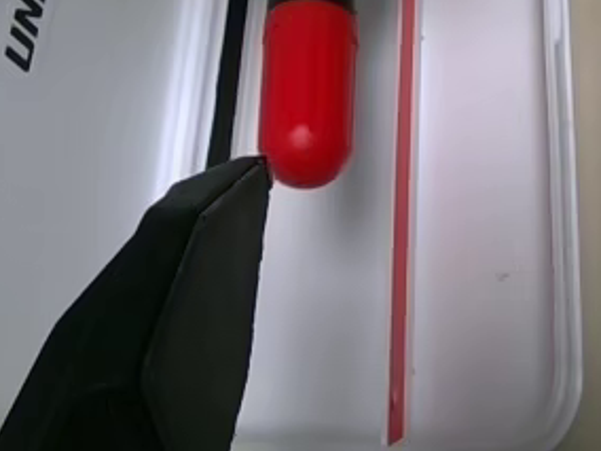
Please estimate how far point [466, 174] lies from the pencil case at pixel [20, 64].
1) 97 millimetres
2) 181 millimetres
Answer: 1)
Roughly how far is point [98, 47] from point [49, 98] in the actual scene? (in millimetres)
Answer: 20 millimetres
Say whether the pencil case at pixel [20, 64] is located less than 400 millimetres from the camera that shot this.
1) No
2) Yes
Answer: 2)
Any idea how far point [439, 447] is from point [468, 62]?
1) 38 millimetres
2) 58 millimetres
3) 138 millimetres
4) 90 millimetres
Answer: 4)
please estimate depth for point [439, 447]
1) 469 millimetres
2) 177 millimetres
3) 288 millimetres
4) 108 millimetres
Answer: 2)
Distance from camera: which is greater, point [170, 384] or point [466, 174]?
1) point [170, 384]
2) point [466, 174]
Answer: 2)
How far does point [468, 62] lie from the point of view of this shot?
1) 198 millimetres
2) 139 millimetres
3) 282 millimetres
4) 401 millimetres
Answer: 1)
